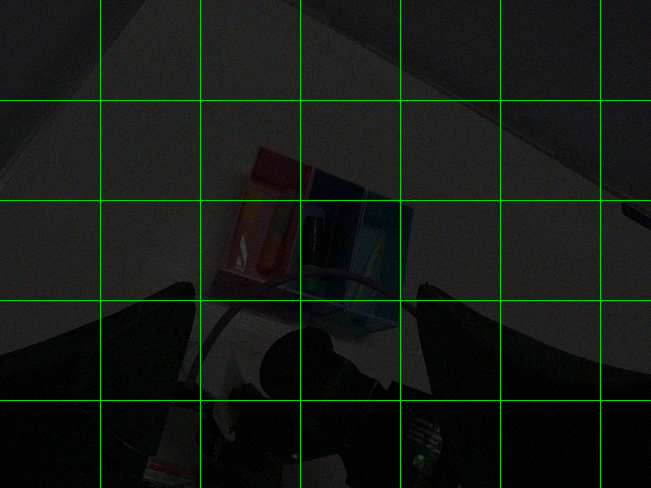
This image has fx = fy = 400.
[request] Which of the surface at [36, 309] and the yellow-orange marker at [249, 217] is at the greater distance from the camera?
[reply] the yellow-orange marker at [249, 217]
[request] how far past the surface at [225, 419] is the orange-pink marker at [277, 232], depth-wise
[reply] about 7.5 inches
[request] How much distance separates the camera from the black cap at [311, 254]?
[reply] about 20.7 inches
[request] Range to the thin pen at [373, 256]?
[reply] about 22.5 inches
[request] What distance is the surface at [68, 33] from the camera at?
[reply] about 19.6 inches
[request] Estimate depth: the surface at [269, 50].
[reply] about 24.9 inches
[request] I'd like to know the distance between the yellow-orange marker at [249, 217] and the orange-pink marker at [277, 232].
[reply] about 1.6 inches
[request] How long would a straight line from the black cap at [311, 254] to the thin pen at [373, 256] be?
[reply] about 3.9 inches
